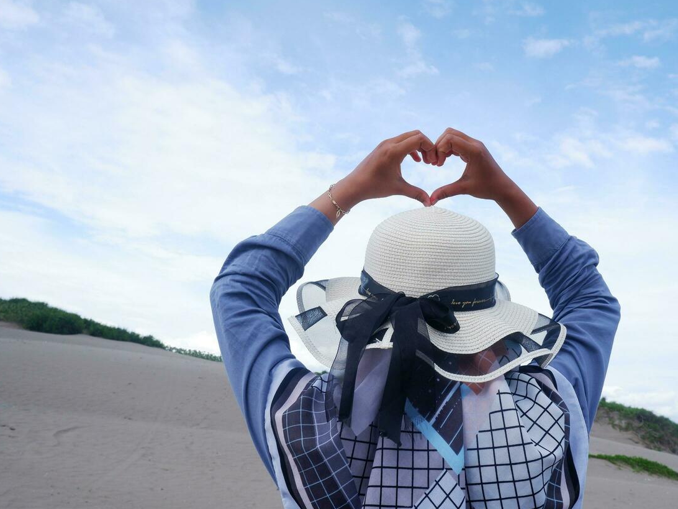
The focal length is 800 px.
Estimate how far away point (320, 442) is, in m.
1.025
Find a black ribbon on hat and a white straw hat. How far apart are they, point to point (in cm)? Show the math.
Black ribbon on hat: pixel (405, 343), depth ≈ 102.8 cm
White straw hat: pixel (420, 275), depth ≈ 112.4 cm
Gap across the image ≈ 9.1 cm
Depth gap = 112.4 − 102.8 = 9.6 cm
Straight-line distance = √(gap across the image² + depth gap²) = √(9.1² + 9.6²) = 13.2 cm
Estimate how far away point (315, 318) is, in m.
1.192
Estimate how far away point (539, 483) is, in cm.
102.1
